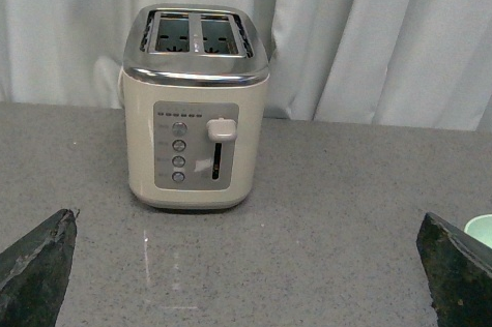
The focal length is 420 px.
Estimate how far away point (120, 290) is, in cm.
40.0
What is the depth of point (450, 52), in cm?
62.8
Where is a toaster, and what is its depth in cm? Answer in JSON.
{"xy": [195, 76], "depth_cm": 38.8}
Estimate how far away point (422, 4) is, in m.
0.596
